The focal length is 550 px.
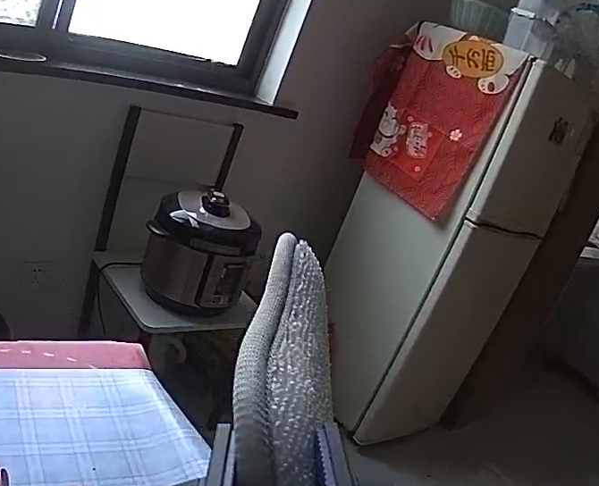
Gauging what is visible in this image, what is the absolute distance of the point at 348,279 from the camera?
184.6 cm

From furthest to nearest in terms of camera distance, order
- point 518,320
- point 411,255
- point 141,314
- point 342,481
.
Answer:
point 518,320 → point 411,255 → point 141,314 → point 342,481

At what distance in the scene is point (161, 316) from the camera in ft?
4.279

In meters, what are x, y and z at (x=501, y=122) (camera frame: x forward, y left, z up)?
(1.437, -0.556, 0.343)

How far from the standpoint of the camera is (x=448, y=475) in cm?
181.1

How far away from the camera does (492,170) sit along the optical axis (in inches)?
57.27

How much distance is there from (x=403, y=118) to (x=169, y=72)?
72.4 cm

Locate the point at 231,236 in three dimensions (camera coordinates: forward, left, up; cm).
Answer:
(129.0, 16.0, 1.7)

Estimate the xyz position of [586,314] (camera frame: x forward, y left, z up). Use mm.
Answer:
(2996, -1743, -385)

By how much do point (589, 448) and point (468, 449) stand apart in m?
0.883

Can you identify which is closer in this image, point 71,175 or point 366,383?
point 71,175

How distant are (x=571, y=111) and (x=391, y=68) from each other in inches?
23.01

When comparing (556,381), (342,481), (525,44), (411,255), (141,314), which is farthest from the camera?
(556,381)

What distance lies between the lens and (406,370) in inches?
65.80

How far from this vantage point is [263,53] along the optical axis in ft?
5.584

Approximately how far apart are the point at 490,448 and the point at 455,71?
1.476 metres

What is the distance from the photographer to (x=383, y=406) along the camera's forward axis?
172.0cm

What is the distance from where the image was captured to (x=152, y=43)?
1.497 m

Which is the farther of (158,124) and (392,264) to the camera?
(392,264)

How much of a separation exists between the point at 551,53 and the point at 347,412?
4.357 ft

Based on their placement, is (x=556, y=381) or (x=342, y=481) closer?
(x=342, y=481)

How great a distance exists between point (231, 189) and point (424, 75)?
0.702m

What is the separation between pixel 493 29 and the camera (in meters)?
1.513
